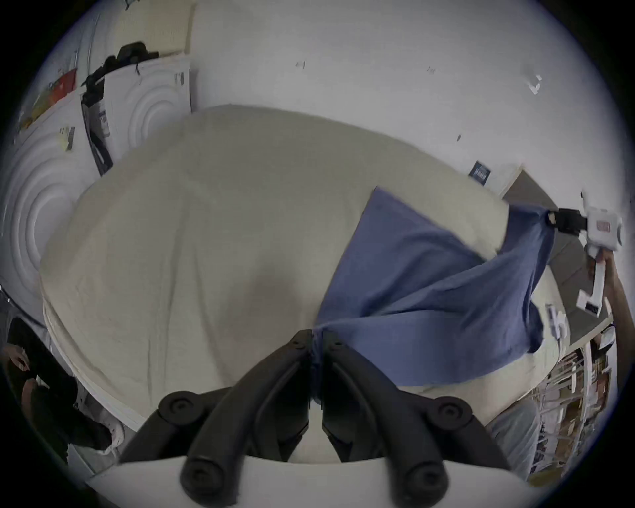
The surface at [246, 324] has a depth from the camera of 18.6 centimeters.
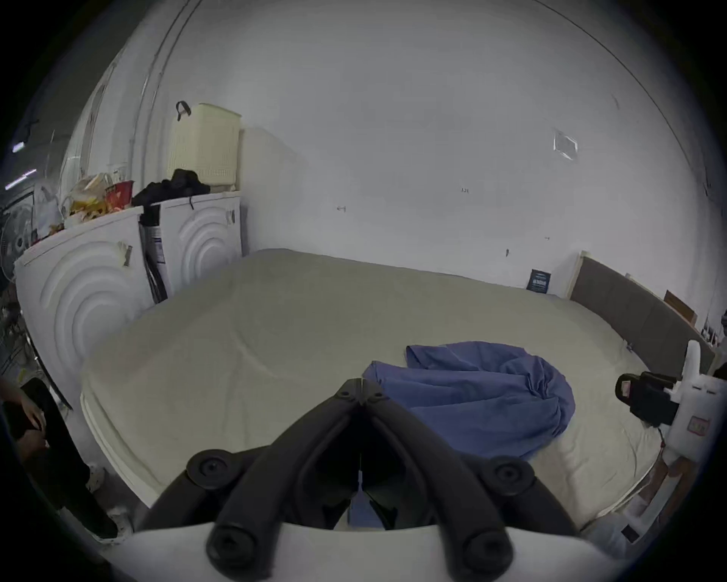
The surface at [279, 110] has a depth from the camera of 90.2 centimeters.
